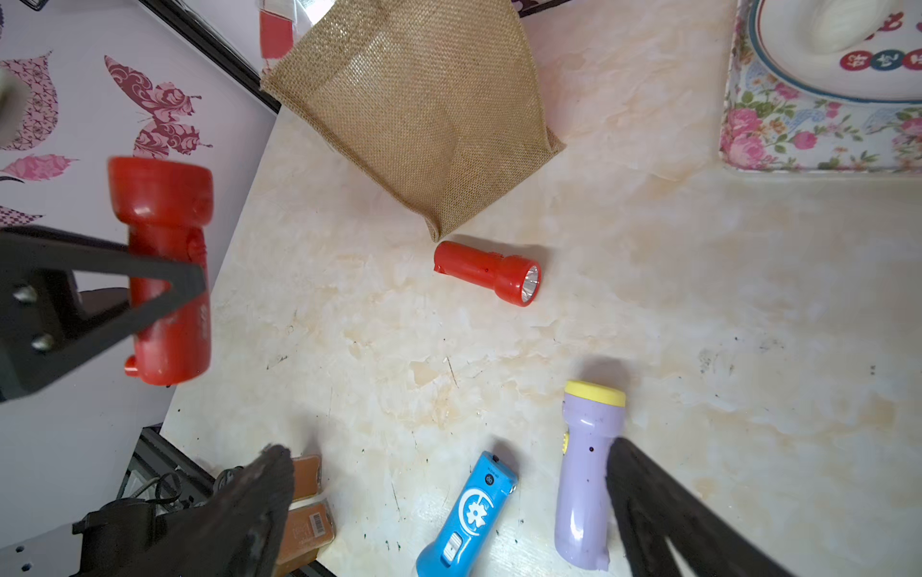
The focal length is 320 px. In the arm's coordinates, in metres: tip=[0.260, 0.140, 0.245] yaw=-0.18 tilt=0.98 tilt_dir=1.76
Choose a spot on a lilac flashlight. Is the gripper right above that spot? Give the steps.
Lilac flashlight: pixel (593, 405)
Where the gripper would land: (571, 445)
Error right in the image ~ 0.023 m
Error up in the image ~ 0.026 m
Image right, in the arm's axes = (cos(yaw), sin(yaw)) = (cos(-0.18), sin(-0.18)) = (0.984, -0.179)
Image up, in the arm's axes = (-sin(yaw), cos(yaw)) = (0.179, 0.984)
Move = error right * image right + error up * image up = 0.023 * (0.984, -0.179) + 0.026 * (0.179, 0.984) = (0.027, 0.021) m
Target = tip + move = (0.260, 0.140) + (0.027, 0.021) = (0.287, 0.161) m
Length of the move = sqrt(0.027**2 + 0.021**2) = 0.034 m
Lined up (within 0.02 m)? 0.034 >= 0.02, so no
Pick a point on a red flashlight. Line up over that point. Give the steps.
Red flashlight: pixel (510, 275)
Where the gripper would land: (571, 445)
Error right in the image ~ -0.035 m
Error up in the image ~ 0.140 m
Image right, in the arm's axes = (cos(yaw), sin(yaw)) = (cos(-0.18), sin(-0.18)) = (0.984, -0.179)
Image up, in the arm's axes = (-sin(yaw), cos(yaw)) = (0.179, 0.984)
Move = error right * image right + error up * image up = -0.035 * (0.984, -0.179) + 0.140 * (0.179, 0.984) = (-0.009, 0.144) m
Target = tip + move = (0.260, 0.140) + (-0.009, 0.144) = (0.251, 0.284) m
Length of the move = sqrt((-0.009)**2 + 0.144**2) = 0.144 m
Already lined up (within 0.02 m)? 0.144 >= 0.02, so no
